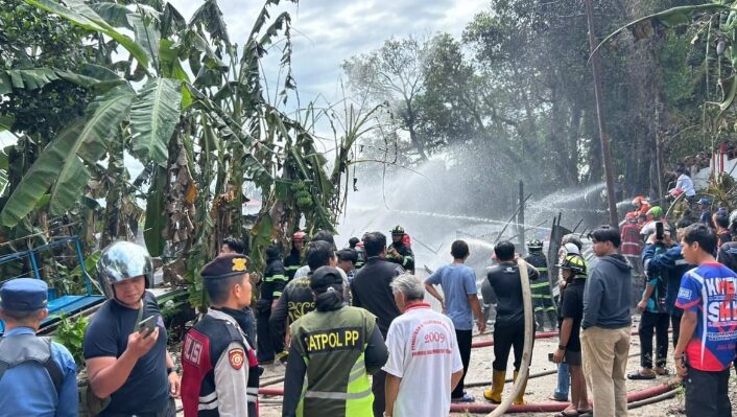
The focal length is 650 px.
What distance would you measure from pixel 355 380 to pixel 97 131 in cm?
561

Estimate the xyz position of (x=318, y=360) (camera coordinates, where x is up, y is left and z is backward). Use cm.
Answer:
(-83, 27, -355)

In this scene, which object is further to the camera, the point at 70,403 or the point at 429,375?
the point at 429,375

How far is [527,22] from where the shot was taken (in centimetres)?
2836

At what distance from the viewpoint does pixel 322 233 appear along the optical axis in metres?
6.66

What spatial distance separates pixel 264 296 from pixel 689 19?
6746 millimetres

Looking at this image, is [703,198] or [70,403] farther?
[703,198]

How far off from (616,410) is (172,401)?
4.16m

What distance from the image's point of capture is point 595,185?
28875mm

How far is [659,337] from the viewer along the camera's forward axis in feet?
25.3

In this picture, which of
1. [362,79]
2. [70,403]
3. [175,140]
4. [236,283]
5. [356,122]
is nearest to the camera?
[70,403]

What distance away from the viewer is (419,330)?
4086mm

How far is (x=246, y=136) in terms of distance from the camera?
9.92 meters

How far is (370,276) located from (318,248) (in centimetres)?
55

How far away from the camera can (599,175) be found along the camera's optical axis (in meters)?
28.9

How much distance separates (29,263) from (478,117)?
80.2ft

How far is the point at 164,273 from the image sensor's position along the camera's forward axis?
9945 mm

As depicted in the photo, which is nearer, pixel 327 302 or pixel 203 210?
pixel 327 302

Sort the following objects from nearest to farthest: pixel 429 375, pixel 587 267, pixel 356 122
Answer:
1. pixel 429 375
2. pixel 587 267
3. pixel 356 122

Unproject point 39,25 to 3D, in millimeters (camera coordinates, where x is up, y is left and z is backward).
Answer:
(2384, 4298, -8453)

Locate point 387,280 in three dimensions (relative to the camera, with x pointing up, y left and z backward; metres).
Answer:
(-0.62, -0.17, -5.58)

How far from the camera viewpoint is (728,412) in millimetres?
4688

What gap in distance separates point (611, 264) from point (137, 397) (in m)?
4.22
